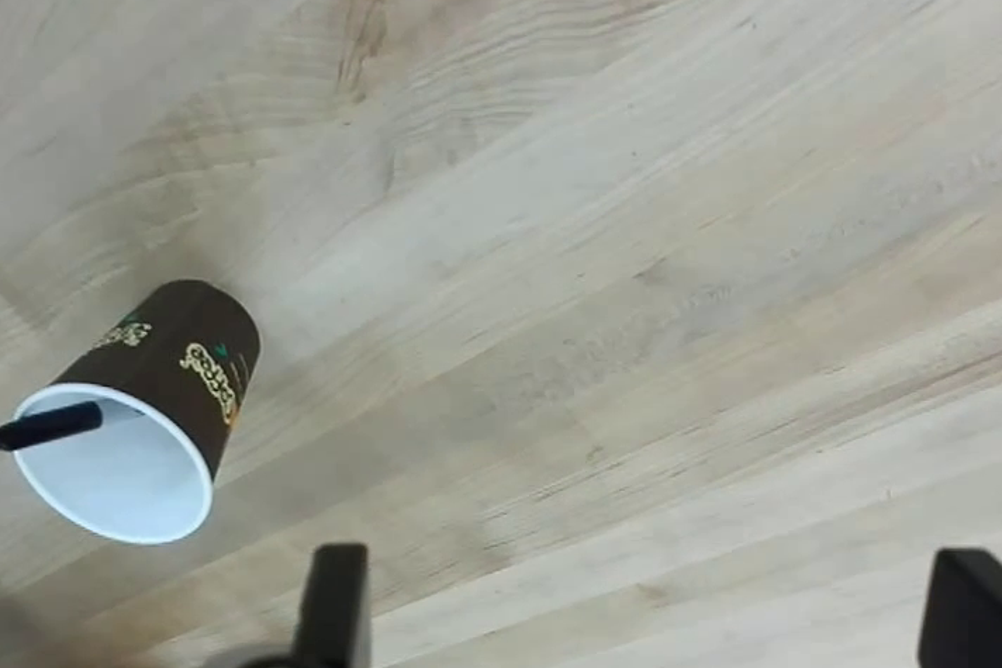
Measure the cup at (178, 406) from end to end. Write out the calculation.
True span ~ 12.4 cm
Opposite edges: (56, 509), (259, 340)
Apparent span = sqrt((259 - 56)**2 + (509 - 340)**2) = 264 px
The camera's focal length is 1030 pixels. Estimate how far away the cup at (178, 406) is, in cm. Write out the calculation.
Distance = focal length * true span / apparent span = 1030 * 12.4 / 264 = 48.4 cm
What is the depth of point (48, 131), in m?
0.465
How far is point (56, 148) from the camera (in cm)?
47.0
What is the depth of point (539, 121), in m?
0.418
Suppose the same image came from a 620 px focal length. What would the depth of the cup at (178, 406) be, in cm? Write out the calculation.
Distance = focal length * true span / apparent span = 620 * 12.4 / 264 = 29.1 cm
